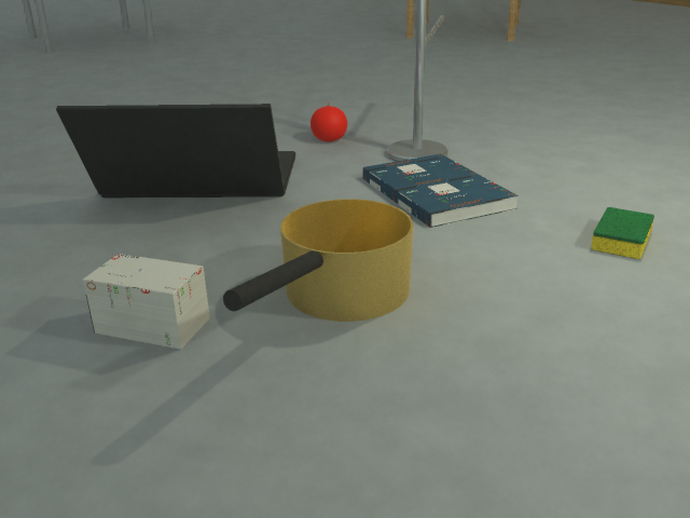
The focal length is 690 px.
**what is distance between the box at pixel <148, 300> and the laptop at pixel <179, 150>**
roughly 16.3 inches

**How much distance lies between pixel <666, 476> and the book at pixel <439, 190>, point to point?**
roughly 25.7 inches

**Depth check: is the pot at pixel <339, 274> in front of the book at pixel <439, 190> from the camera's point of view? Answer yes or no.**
yes

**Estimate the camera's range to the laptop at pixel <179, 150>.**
roughly 44.5 inches

